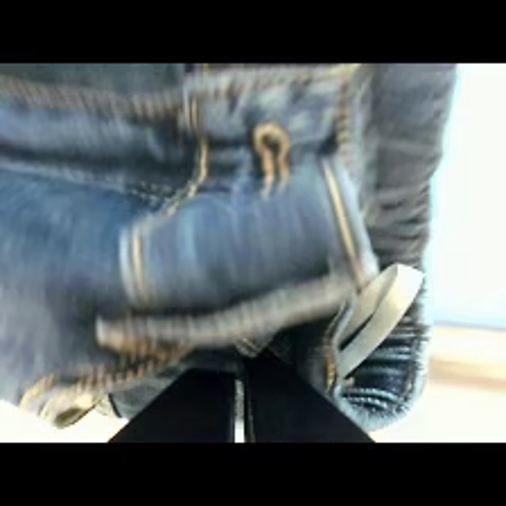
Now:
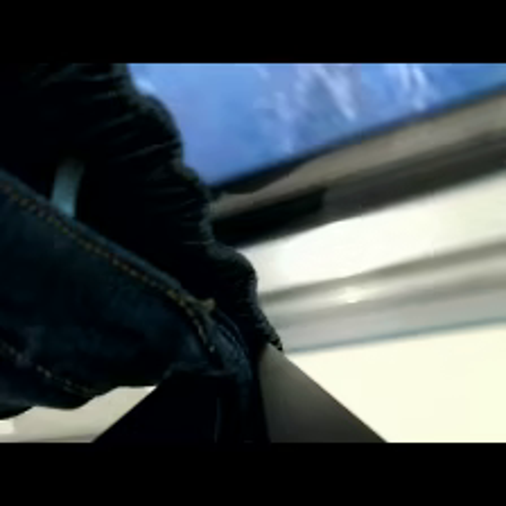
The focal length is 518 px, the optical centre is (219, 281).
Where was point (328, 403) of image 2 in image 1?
on the gripper
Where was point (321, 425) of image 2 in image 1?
on the gripper
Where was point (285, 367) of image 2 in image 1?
on the gripper
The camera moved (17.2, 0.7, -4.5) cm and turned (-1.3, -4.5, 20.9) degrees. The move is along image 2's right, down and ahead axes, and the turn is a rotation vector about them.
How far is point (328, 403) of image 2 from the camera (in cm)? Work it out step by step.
In image 1: it moves with the camera, so can't triangulate
Depth by eye ~ 11.3 cm
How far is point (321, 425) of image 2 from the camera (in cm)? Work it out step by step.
In image 1: it moves with the camera, so can't triangulate
Depth by eye ~ 10.4 cm
